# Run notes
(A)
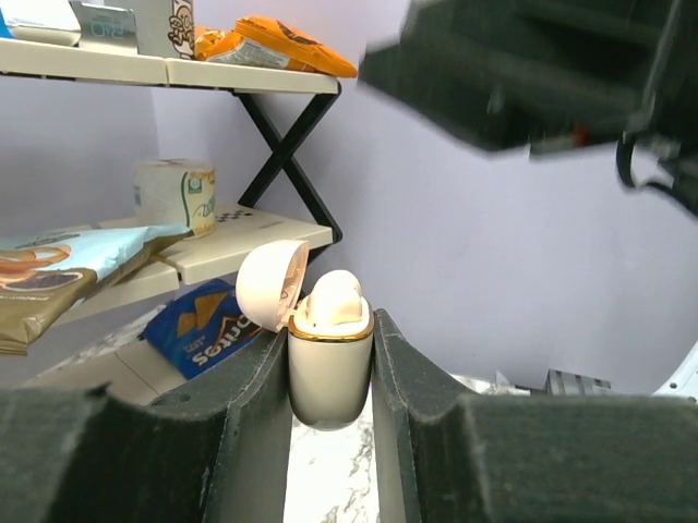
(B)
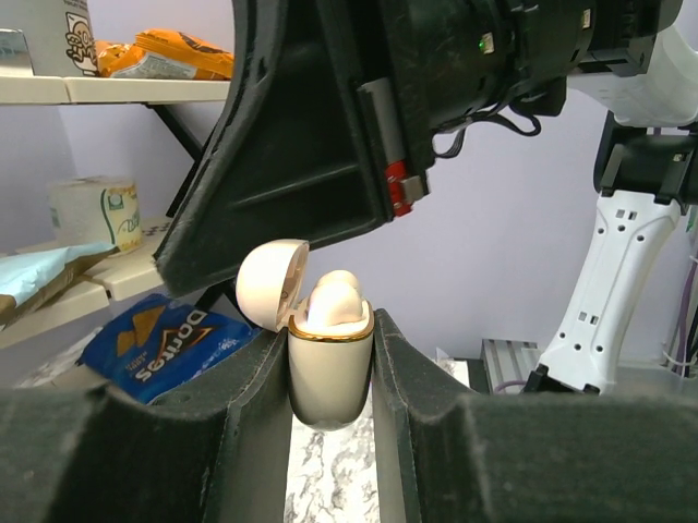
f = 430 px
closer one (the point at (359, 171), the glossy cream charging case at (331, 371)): The glossy cream charging case at (331, 371)
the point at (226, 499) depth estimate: 0.07 m
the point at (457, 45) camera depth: 0.15 m
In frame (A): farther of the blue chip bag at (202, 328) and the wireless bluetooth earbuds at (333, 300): The blue chip bag
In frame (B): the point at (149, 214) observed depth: 0.76 m
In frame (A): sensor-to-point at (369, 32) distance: 0.61 m
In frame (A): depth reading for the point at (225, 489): 0.06 m
